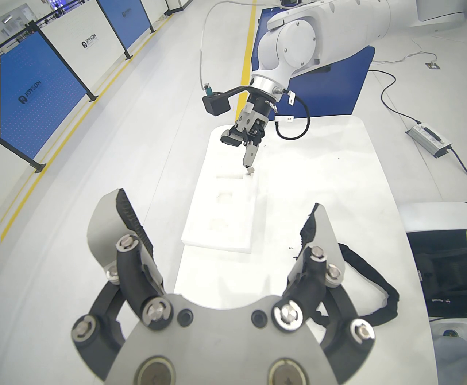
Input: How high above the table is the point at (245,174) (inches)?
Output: Its height is 1.2 in.
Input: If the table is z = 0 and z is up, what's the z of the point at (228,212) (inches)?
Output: Its height is 1.2 in.
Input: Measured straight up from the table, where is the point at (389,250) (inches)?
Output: Its height is 0.0 in.
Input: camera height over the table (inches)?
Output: It's 19.5 in up.
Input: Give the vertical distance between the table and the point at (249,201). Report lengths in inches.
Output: Its height is 1.3 in.
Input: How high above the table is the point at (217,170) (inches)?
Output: Its height is 1.3 in.
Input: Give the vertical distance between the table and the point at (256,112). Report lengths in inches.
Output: It's 10.6 in up.
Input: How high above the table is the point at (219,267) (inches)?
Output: Its height is 0.0 in.
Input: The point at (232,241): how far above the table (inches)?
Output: Its height is 1.4 in.
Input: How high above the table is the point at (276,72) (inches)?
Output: Its height is 12.8 in.
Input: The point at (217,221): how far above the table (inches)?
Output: It's 1.1 in up.
